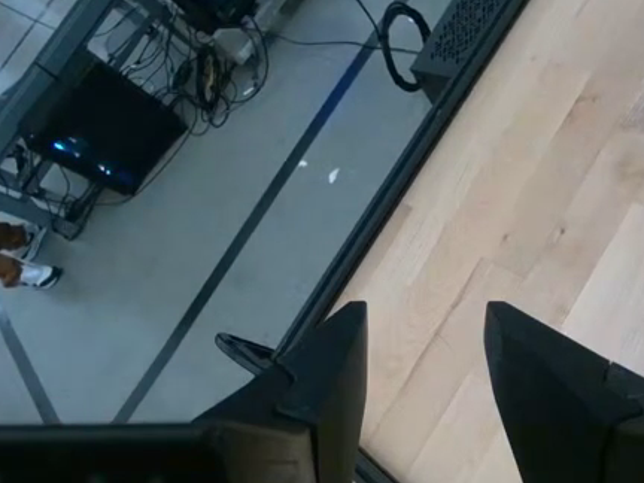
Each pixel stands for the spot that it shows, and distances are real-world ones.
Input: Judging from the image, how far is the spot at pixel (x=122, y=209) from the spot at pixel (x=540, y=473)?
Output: 2.569 metres
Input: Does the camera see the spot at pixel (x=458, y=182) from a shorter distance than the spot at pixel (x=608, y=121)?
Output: no
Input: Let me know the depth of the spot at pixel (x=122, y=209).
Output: 2.445 metres
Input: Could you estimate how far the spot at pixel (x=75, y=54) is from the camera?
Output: 2.178 metres
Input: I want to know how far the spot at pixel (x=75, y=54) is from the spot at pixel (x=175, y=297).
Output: 1.123 metres
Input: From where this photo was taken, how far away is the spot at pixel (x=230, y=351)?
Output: 0.507 metres
